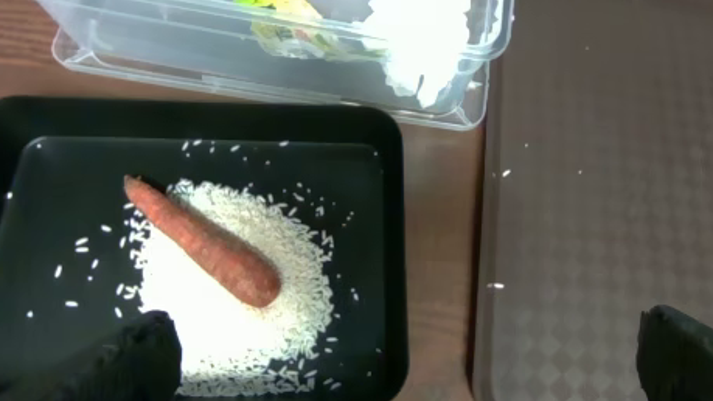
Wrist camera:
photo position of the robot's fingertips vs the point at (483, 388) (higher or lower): higher
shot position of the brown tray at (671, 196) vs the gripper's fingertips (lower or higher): higher
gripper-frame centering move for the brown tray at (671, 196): right: 20.4 cm / down: 12.5 cm
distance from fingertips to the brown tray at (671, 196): 35.4 cm
